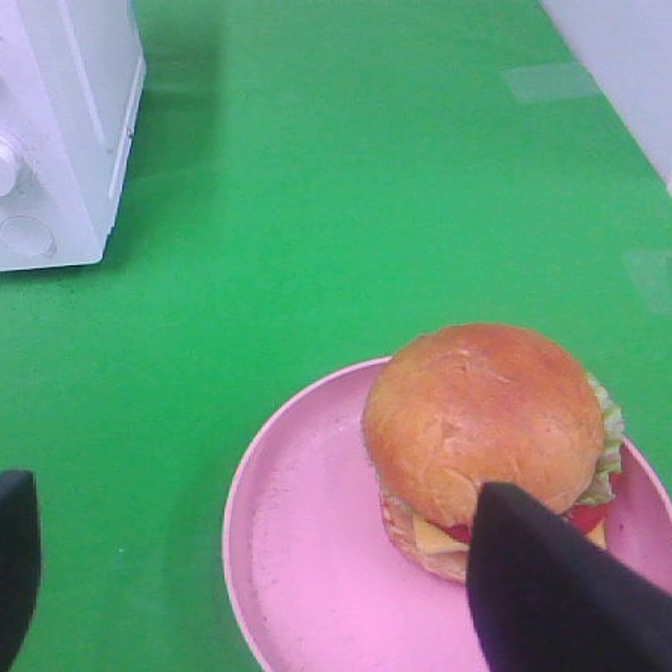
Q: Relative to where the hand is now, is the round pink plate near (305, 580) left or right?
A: Right.
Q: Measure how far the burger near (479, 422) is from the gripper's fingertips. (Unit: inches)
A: 7.6 in.
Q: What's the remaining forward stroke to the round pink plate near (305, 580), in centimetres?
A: 19.1 cm.
